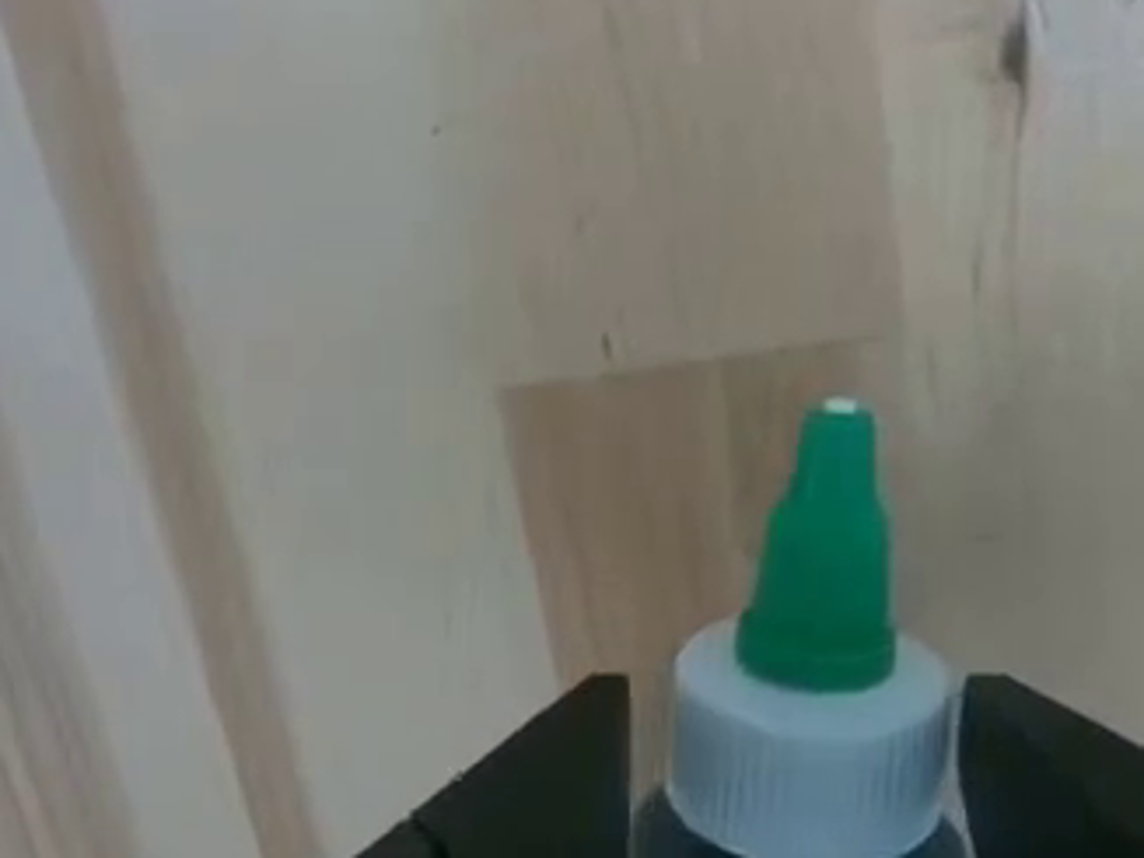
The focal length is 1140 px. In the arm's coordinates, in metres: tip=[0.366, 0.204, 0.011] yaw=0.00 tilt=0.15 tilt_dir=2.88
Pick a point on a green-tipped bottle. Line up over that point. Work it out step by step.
Green-tipped bottle: pixel (799, 849)
Spot straight below the gripper: (799, 715)
Gap right in the picture: about 0.001 m
Gap up in the picture: about -0.005 m
Picture right, in the arm's axes = (cos(yaw), sin(yaw)) = (cos(0.00), sin(0.00)) = (1.000, 0.000)
Picture up, in the arm's axes = (-sin(yaw), cos(yaw)) = (0.000, 1.000)
Move = gap right * picture right + gap up * picture up = 0.001 * (1.000, 0.000) + (-0.005) * (0.000, 1.000) = (0.001, -0.005) m
Target = tip + move = (0.366, 0.204) + (0.001, -0.005) = (0.367, 0.199) m
Distance to move = sqrt(0.001^2 + (-0.005)^2) = 0.005 m
Lined up before moving (within 0.02 m)? 0.005 < 0.02, so yes
